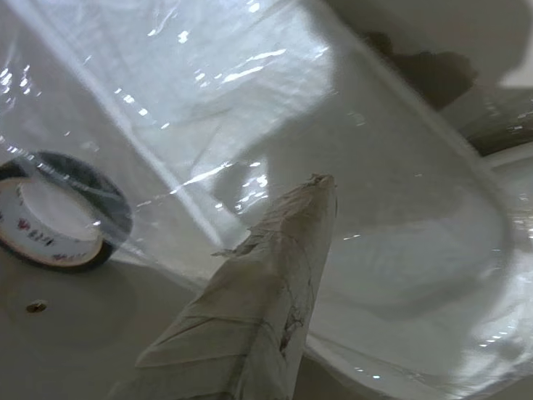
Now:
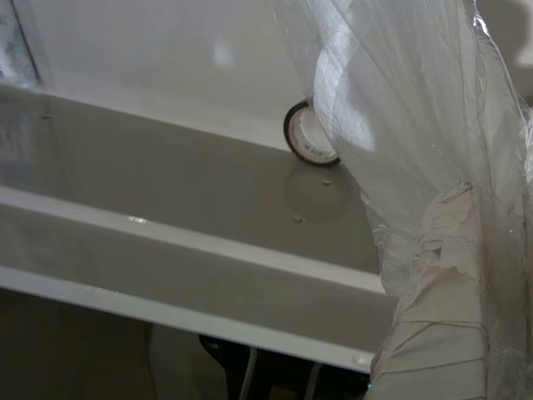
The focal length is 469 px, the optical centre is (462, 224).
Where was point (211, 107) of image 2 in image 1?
out of view
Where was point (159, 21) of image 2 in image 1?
out of view
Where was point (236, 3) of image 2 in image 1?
out of view
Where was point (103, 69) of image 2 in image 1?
out of view
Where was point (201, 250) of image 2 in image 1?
out of view
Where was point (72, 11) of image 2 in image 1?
out of view
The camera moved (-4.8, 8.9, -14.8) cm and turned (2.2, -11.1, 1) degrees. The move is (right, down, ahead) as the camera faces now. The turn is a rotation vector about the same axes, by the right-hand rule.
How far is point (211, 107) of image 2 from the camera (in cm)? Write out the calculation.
In image 1: out of view, so can't triangulate
Estimated depth ≈ 42.2 cm
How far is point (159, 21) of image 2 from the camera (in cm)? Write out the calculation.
In image 1: out of view, so can't triangulate
Estimated depth ≈ 38.3 cm
